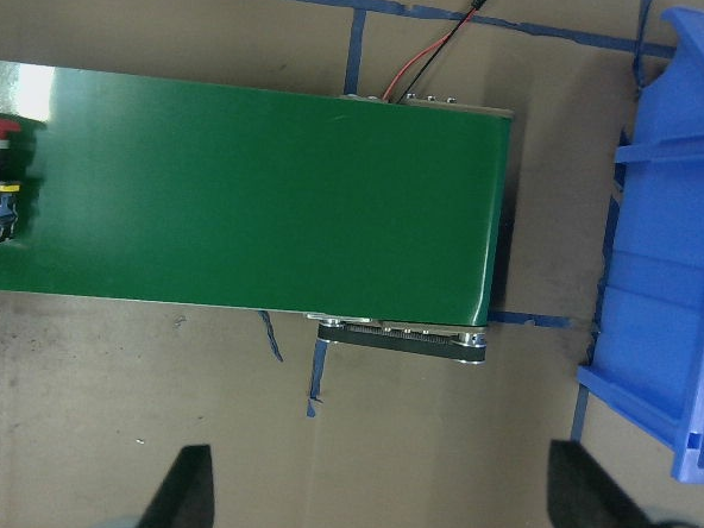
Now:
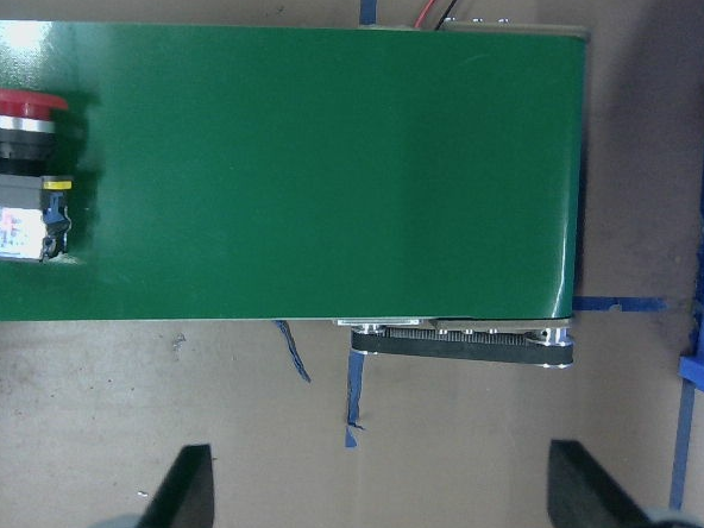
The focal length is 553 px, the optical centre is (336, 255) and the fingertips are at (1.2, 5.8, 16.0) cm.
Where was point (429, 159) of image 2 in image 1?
[383, 199]
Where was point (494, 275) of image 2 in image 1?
[428, 289]
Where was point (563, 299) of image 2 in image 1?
[480, 311]
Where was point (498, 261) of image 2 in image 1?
[432, 278]
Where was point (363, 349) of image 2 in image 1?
[326, 338]
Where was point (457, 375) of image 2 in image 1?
[400, 365]
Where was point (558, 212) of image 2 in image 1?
[481, 244]
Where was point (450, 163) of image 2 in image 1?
[398, 202]
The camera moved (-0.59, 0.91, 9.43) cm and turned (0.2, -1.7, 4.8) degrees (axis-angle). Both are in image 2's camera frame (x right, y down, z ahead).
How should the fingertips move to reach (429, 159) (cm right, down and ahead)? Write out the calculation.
Same point in image 1: (383, 199)
Lens distortion: small
Corrected for the turn = (383, 199) rotated by (-0.2, 1.7, -4.8) degrees = (395, 196)
Disparity in y = 196 - 159 = 37 px
Pixels from centre = 196 - 255 = -59 px
Depth = (focal length × move down - pixels from centre × move ahead) / disparity = (553 × 0.91 - (-59) × 9.43) / 37 = (503.23 - (-556.37)) / 37 = 1059.6 / 37 = 28.6 cm
Right of the camera = (x - centre x) × depth / focal length = (429 - 336) × 28.6 / 553 = 4.8 cm
Down from the camera = (y - centre y) × depth / focal length = (159 - 255) × 28.6 / 553 = -5.0 cm
From the fingertips = (right, down, depth) - fingertips = (4.8, -5.0, 28.6) - (1.2, 5.8, 16.0) = (3.6, -10.8, 12.6) cm
Is that point where the fingertips would close? no
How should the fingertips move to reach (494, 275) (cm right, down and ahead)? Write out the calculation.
Same point in image 1: (428, 289)
Lens distortion: small
Corrected for the turn = (428, 289) rotated by (-0.2, 1.7, -4.8) degrees = (448, 283)
Disparity in x = 448 - 494 = -46 px
Pixels from centre = 448 - 336 = 112 px
Depth = (focal length × move right - pixels from centre × move ahead) / disparity = (553 × (-0.59) - 112 × 9.43) / (-46) = (-326.27 - 1056.16) / (-46) = -1382.43 / (-46) = 30.1 cm
Right of the camera = (x - centre x) × depth / focal length = (494 - 336) × 30.1 / 553 = 8.6 cm
Down from the camera = (y - centre y) × depth / focal length = (275 - 255) × 30.1 / 553 = 1.1 cm
From the fingertips = (right, down, depth) - fingertips = (8.6, 1.1, 30.1) - (1.2, 5.8, 16.0) = (7.4, -4.7, 14.1) cm
Is that point where the fingertips would close? no
